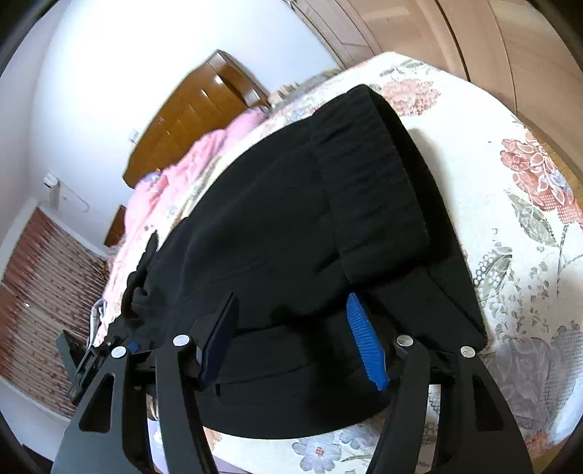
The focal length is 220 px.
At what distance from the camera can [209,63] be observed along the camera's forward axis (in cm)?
122.1

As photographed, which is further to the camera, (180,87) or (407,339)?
(180,87)

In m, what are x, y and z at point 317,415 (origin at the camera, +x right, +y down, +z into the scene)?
(0.015, 0.101, 0.102)

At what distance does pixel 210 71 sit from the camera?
1265mm

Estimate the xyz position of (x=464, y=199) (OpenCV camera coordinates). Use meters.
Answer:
(0.116, -0.029, 0.115)

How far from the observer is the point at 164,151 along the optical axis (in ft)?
5.705

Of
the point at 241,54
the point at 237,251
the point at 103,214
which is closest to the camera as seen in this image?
the point at 237,251

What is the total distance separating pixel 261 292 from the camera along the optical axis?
0.523 feet

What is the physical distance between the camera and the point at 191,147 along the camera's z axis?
1.677 metres

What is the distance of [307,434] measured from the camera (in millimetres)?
97

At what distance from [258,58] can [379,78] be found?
158.4cm

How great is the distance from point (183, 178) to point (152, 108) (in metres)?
1.122

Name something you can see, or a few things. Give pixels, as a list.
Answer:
- ribbed band (371,182)
- brown patterned curtain (43,291)

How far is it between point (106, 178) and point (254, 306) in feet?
10.354

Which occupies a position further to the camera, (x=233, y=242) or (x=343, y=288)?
(x=233, y=242)

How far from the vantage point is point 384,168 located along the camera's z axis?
0.112m

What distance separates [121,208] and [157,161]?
4.261ft

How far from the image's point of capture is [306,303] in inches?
5.36
